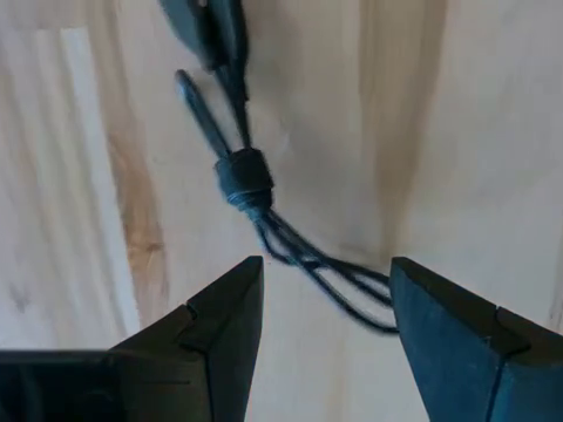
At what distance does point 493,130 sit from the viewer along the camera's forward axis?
0.14 meters

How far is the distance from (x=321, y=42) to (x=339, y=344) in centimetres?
12.4

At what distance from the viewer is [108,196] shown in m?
0.15

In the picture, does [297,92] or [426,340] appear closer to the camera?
[426,340]

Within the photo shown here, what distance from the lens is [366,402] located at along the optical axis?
0.18 meters

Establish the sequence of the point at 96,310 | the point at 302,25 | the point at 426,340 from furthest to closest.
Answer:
the point at 96,310, the point at 302,25, the point at 426,340

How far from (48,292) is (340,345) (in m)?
0.13

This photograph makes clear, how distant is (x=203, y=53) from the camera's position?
12.6 centimetres

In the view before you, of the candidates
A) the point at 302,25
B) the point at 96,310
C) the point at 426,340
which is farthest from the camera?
the point at 96,310

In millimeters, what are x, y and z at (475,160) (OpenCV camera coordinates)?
(75, -20, 144)

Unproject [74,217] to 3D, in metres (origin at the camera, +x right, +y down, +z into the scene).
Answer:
(-0.082, 0.003, 0.153)

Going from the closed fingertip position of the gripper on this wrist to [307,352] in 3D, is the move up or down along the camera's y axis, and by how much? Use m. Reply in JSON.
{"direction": "down", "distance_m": 0.043}

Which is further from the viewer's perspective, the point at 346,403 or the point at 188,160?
the point at 346,403

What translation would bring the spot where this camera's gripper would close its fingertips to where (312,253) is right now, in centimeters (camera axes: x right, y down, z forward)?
(-0.1, -0.4, 3.6)

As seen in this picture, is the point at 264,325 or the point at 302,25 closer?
the point at 302,25

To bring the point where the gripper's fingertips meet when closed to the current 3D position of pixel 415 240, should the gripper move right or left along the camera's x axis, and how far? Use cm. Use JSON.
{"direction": "right", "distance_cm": 4.2}

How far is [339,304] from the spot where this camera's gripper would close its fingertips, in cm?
5.5

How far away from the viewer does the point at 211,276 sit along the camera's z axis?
0.522 feet

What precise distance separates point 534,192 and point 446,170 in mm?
38

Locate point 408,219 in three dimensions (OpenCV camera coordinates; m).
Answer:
(0.051, 0.004, 0.151)

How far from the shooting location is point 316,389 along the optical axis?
175 mm

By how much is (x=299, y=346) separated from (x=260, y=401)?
0.04 meters

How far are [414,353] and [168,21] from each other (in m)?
0.13

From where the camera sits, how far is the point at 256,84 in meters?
0.14

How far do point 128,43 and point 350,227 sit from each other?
10.6 centimetres

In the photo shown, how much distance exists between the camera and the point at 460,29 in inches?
5.15

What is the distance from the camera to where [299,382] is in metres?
0.17
